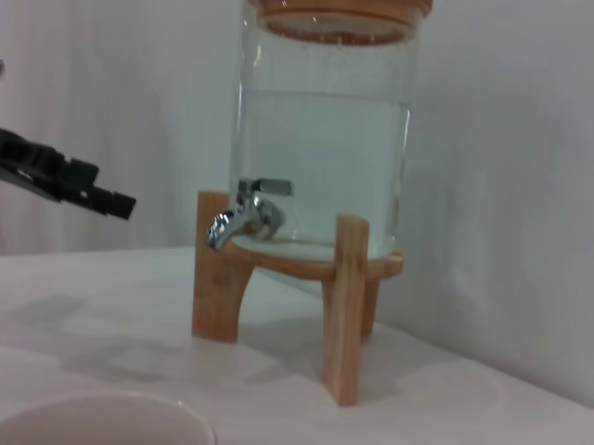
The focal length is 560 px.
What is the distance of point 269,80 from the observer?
1.384 feet

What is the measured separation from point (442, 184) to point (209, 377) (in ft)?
0.96

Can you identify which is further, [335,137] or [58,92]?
[58,92]

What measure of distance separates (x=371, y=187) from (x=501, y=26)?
21.4cm

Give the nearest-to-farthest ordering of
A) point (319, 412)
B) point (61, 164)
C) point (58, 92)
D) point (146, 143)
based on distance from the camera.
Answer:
point (61, 164), point (319, 412), point (146, 143), point (58, 92)

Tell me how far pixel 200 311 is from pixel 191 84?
0.45 meters

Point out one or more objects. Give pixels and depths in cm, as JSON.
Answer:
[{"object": "faucet", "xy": [244, 212], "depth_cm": 42.3}]

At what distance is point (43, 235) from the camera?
1.35 meters

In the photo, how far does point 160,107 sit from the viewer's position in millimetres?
947

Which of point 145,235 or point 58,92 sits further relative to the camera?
point 58,92

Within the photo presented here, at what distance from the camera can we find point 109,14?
1.03 m

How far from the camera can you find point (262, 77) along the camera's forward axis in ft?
1.39

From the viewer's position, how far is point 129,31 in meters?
0.99

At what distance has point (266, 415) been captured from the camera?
42.0 cm

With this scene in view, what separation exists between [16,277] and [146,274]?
158 millimetres

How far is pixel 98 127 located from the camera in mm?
1103

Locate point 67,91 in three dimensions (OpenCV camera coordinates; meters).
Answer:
(-0.496, -0.283, 1.191)

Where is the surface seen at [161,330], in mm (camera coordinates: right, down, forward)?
(-144, 107, 575)
